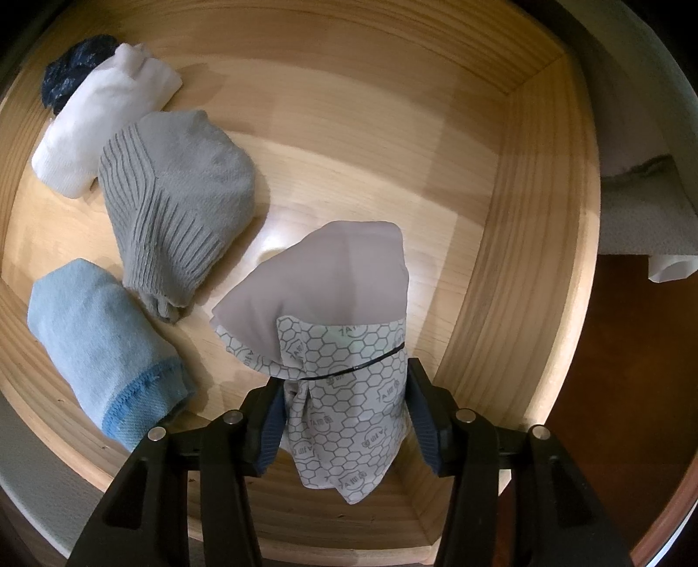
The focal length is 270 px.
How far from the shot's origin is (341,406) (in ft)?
0.271

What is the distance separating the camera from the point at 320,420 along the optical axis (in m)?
0.082

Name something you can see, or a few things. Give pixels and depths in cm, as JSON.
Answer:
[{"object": "rolled grey underwear", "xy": [349, 393], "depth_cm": 8.3}]

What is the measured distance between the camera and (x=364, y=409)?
84 millimetres

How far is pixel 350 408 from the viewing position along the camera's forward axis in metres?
0.083

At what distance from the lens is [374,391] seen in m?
0.084
